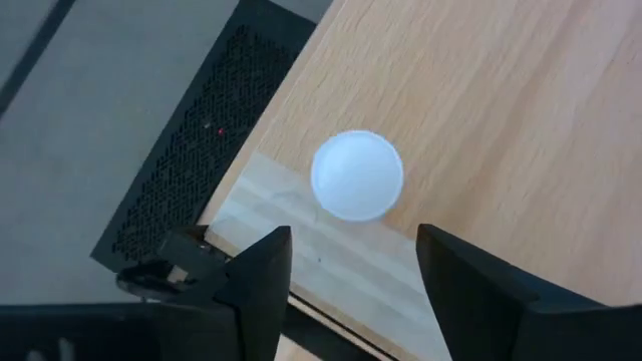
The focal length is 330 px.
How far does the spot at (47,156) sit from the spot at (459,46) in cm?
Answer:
157.9
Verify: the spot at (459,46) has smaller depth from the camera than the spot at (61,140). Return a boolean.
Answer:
true
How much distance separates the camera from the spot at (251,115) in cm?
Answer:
61.2
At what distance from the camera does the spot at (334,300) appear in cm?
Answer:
15.2
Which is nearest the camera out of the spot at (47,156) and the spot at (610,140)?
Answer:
spot at (610,140)
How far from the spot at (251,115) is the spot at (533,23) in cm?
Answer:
52.0
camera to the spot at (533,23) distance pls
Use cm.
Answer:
15.1
